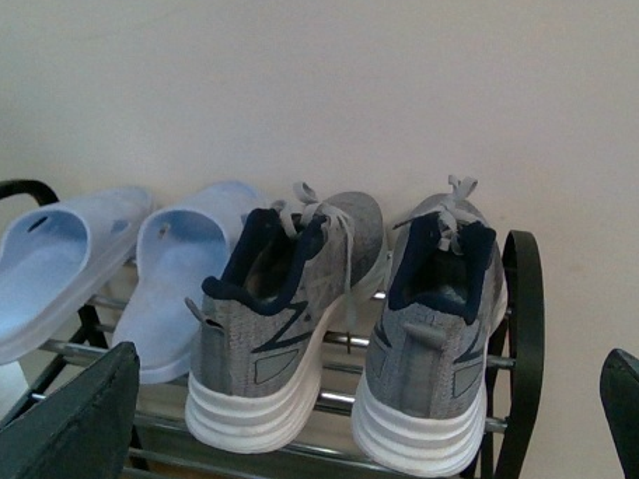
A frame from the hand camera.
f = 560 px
Question: how far till the fingertips are even with the sneaker at (419, 406)
No need to be exact.
Answer: 16 centimeters.

Question: Calculate the gripper-frame translation, excluding approach, that aligns the gripper with the sneaker at (419, 406). No need to be exact.
Answer: 5 centimeters right / 18 centimeters down.

